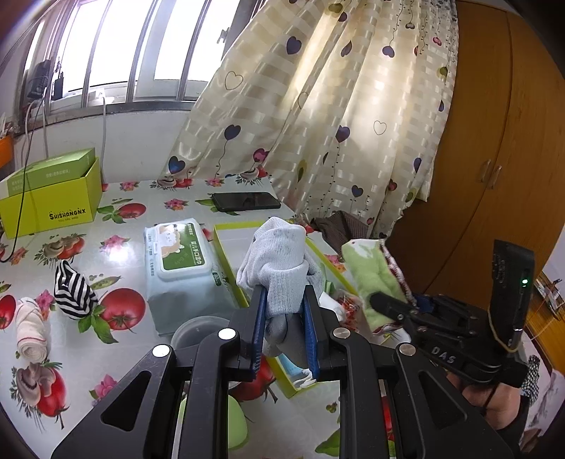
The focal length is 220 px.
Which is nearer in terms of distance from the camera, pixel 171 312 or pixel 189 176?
pixel 171 312

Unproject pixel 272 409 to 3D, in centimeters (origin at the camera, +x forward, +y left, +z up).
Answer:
(16.7, 0.8, -17.3)

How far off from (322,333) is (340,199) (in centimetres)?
79.6

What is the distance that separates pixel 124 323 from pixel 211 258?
14.0 centimetres

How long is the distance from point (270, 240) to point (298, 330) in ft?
0.172

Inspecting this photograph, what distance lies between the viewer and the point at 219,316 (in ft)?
0.721

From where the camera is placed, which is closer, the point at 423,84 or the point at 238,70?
the point at 238,70

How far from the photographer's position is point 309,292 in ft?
0.359

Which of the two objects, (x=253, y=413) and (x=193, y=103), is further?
(x=193, y=103)

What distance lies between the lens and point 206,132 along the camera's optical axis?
476 mm

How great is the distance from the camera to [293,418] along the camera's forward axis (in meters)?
0.161

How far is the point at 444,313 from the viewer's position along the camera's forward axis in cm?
17.2

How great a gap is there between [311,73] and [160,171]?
481 millimetres

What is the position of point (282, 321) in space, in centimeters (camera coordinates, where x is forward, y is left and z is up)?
(10.7, -0.1, -4.4)

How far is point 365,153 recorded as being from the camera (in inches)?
27.51

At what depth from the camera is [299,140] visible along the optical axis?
618 millimetres

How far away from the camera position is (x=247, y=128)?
1.616 feet

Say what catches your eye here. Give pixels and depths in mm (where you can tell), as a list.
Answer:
- floral tablecloth (117, 353): 160 mm
- heart-patterned curtain (335, 106): 511 mm
- cream rolled sock (32, 332)
- black phone (245, 201): 508 mm
- pale grey sock (279, 258): 118 mm
- wooden wardrobe (494, 148)
